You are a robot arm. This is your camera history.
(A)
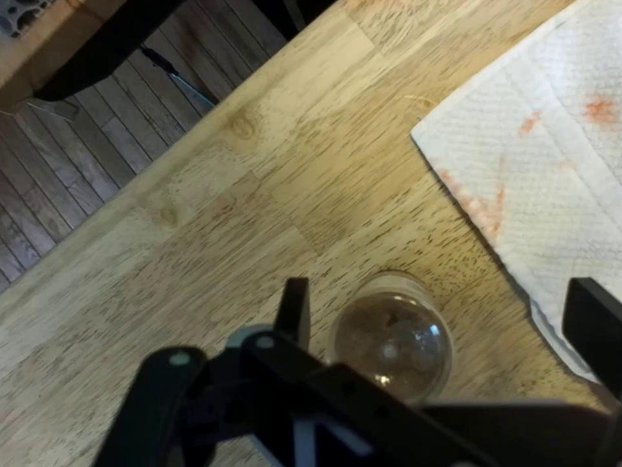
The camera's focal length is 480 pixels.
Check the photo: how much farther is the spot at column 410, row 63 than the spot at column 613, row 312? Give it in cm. 13.9cm
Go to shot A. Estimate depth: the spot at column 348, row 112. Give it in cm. 27.1cm
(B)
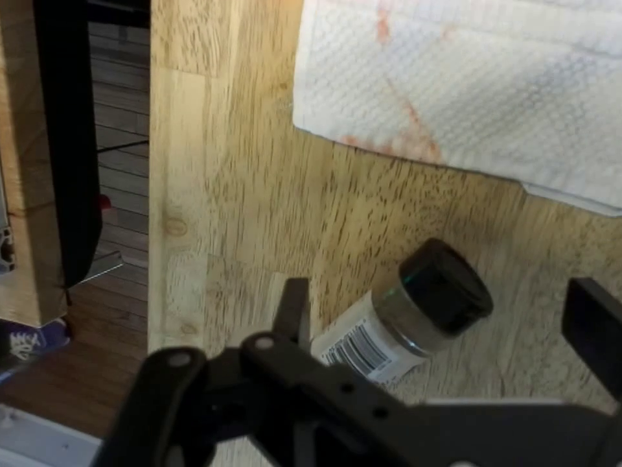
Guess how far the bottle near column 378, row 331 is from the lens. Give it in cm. 22.2cm
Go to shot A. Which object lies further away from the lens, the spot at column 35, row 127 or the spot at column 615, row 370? the spot at column 35, row 127
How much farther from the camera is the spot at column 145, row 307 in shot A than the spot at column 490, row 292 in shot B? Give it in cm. 5.6cm
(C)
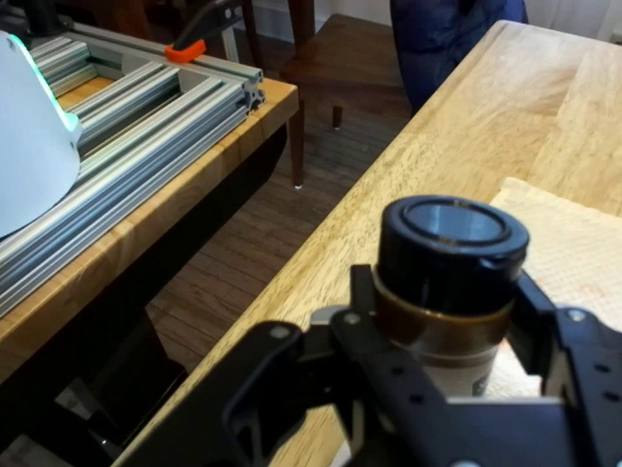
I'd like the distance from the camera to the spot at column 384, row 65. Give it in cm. 141.0cm
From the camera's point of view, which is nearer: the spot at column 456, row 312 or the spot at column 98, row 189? the spot at column 456, row 312
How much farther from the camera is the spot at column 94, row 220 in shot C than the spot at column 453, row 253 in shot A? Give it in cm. 8.9cm
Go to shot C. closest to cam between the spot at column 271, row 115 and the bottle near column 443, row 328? the bottle near column 443, row 328
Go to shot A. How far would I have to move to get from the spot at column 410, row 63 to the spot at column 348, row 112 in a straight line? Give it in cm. 4.4cm
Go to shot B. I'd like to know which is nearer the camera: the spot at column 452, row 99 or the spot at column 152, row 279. the spot at column 452, row 99
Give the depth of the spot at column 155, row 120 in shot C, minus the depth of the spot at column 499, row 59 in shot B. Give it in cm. 19.9cm
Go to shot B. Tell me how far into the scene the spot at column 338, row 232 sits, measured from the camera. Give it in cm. 25.8cm
